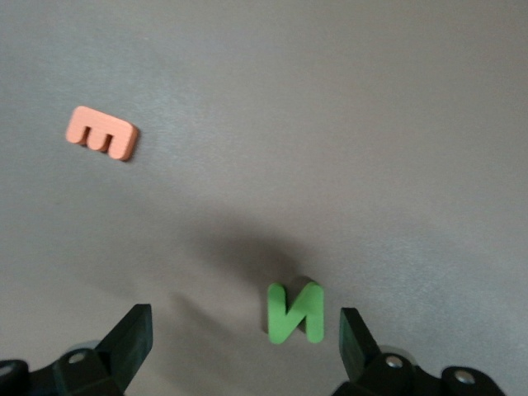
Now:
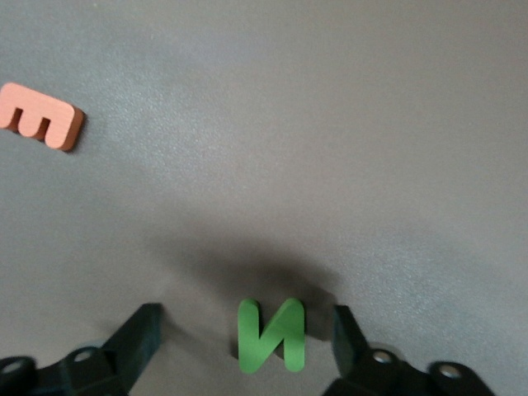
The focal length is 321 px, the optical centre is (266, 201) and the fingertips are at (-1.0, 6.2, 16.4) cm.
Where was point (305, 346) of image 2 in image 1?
[324, 322]
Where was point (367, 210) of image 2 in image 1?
[375, 208]
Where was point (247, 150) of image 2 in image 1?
[273, 158]
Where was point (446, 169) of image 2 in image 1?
[444, 172]
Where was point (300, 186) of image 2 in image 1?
[319, 187]
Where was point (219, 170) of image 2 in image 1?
[250, 175]
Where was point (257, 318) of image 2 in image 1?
[283, 298]
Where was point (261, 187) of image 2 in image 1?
[286, 189]
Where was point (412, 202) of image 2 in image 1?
[414, 200]
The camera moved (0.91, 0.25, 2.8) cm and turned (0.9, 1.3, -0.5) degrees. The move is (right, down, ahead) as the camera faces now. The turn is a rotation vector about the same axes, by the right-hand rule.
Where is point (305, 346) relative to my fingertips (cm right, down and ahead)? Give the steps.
In image 1: (324, 322)
Lens distortion: small
Without the rotation = (324, 322) rotated by (-0.9, -1.3, 0.5) degrees = (316, 328)
Disparity in y = 328 − 346 = -18 px
Pixels from centre = 328 − 201 = 127 px
Depth = (focal length × move down − pixels from centre × move ahead) ÷ disparity = (321 × 0.25 − 127 × 2.8) ÷ (-18) = (80.25 − 355.6) ÷ (-18) = -275.35 ÷ (-18) = 15.3 cm
Right of the camera = (x − centre x) × depth ÷ focal length = (305 − 266) × 15.3 ÷ 321 = 1.9 cm
Down from the camera = (y − centre y) × depth ÷ focal length = (346 − 201) × 15.3 ÷ 321 = 6.9 cm
From the fingertips = (right, down, depth) − fingertips = (1.9, 6.9, 15.3) − (-1.0, 6.2, 16.4) = (2.9, 0.7, -1.1) cm
Between the fingers? maybe
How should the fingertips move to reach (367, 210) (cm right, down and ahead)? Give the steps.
In image 1: (375, 208)
Lens distortion: small
Without the rotation = (375, 208) rotated by (-0.9, -1.3, 0.5) degrees = (367, 214)
Disparity in y = 214 − 210 = 4 px, too small to triangulate
Depth ≈ 15.1 cm
Right of the camera = (x − centre x) × depth ÷ focal length = (367 − 266) × 15.1 ÷ 321 = 4.8 cm
Down from the camera = (y − centre y) × depth ÷ focal length = (210 − 201) × 15.1 ÷ 321 = 0.4 cm
From the fingertips = (right, down, depth) − fingertips = (4.8, 0.4, 15.1) − (-1.0, 6.2, 16.4) = (5.8, -5.8, -1.3) cm
Between the fingers? no
